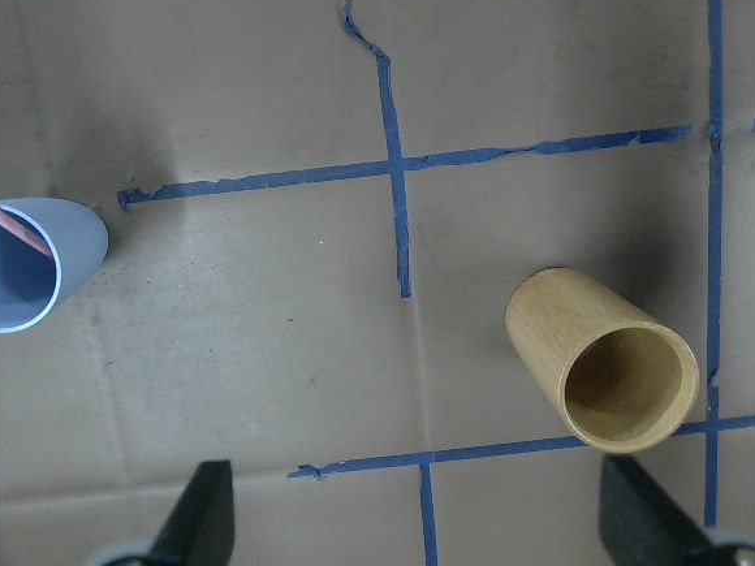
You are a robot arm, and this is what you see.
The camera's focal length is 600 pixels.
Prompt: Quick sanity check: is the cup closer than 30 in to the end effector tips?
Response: Yep.

